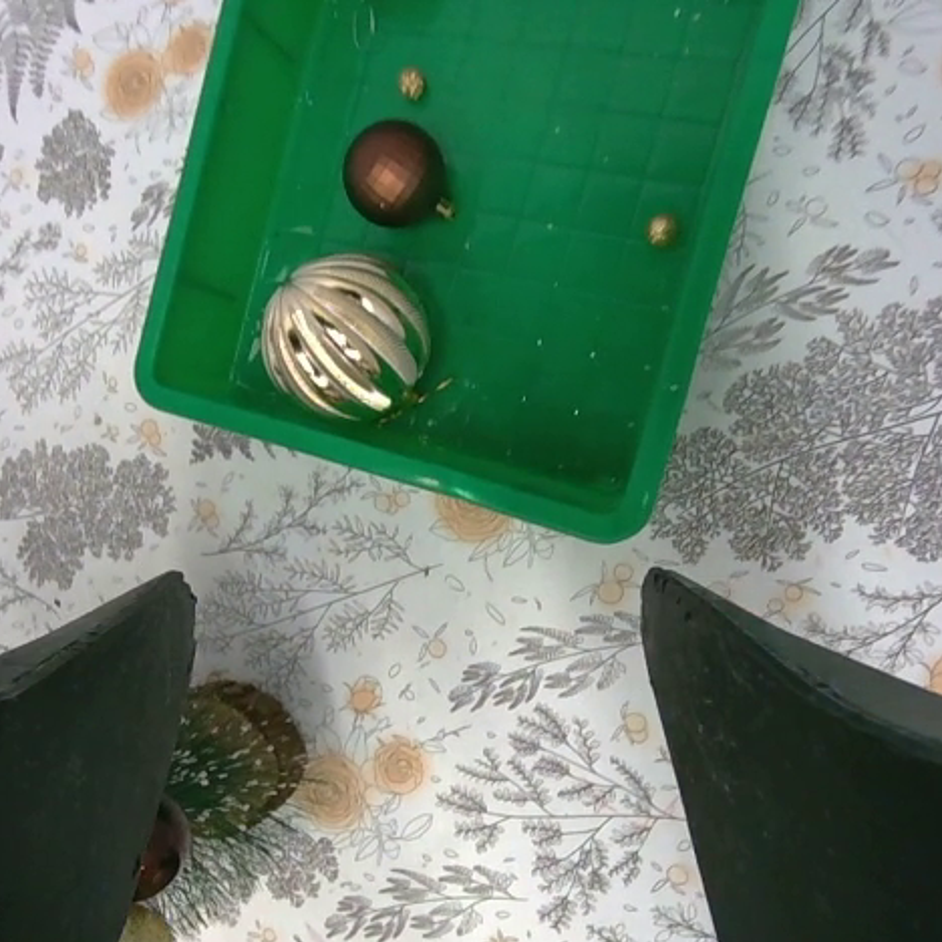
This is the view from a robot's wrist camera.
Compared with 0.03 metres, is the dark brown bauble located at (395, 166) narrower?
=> no
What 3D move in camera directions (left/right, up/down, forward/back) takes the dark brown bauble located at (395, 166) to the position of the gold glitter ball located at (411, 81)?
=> 0.007 metres to the right / 0.055 metres up / 0.033 metres forward
